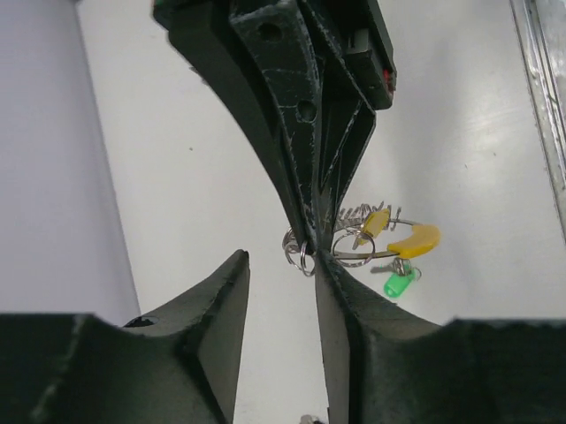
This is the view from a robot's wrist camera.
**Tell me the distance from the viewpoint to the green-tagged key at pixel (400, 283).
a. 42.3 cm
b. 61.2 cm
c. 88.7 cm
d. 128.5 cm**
a

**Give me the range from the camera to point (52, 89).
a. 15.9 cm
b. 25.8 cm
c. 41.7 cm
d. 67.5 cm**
d

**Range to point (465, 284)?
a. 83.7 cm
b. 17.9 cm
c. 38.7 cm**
c

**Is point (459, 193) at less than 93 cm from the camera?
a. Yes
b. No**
a

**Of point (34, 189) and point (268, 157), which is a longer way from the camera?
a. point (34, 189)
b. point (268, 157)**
a

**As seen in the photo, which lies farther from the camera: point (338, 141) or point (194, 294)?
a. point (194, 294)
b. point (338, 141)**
b

